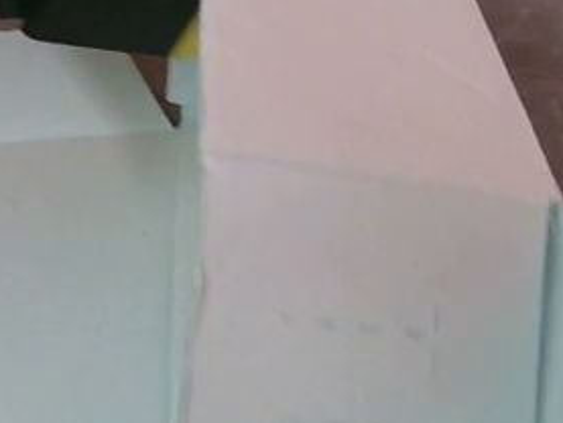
Which is further off, the surface at (352,301) or the surface at (118,421)? Answer: The surface at (118,421)
Is the surface at (529,212) in front of the surface at (141,175), as seen from the camera? Answer: Yes
Say the depth of the surface at (70,371). Answer: 8.0 inches
For this photo, is the surface at (7,196) or the surface at (374,385) closer to the camera? Answer: The surface at (374,385)
Measure the surface at (118,421) to the surface at (374,385), straight line. Answer: 5.3 inches
